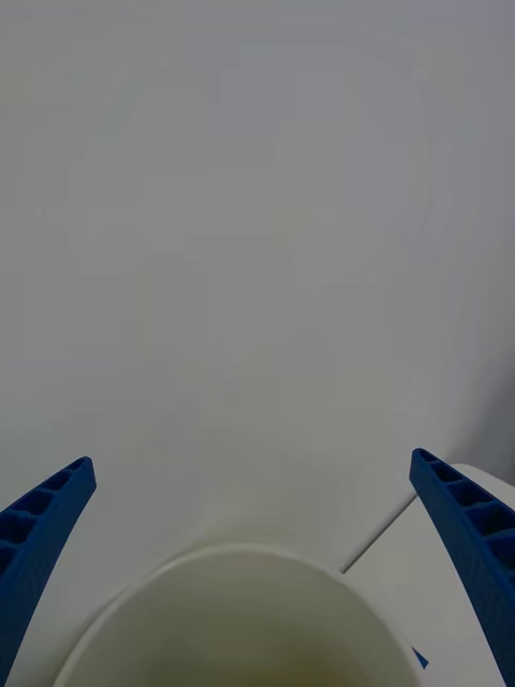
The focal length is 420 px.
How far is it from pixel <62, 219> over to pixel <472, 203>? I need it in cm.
40.8
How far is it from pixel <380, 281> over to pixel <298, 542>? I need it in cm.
26.3
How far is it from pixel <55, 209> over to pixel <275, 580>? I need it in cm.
27.6
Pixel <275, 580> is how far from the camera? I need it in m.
0.301
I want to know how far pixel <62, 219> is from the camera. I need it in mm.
186
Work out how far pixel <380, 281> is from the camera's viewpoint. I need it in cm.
37.3
